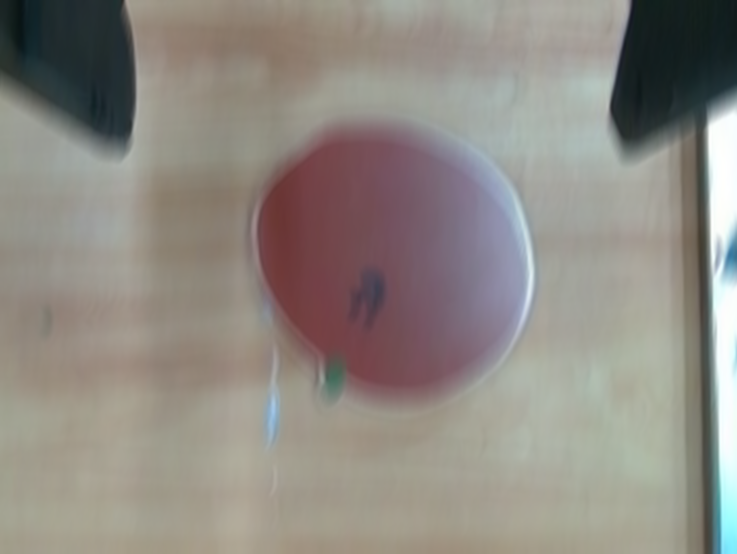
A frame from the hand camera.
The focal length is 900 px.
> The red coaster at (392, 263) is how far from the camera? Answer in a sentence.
That's 0.273 m.
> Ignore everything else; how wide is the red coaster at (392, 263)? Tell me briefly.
Just about 0.081 m.
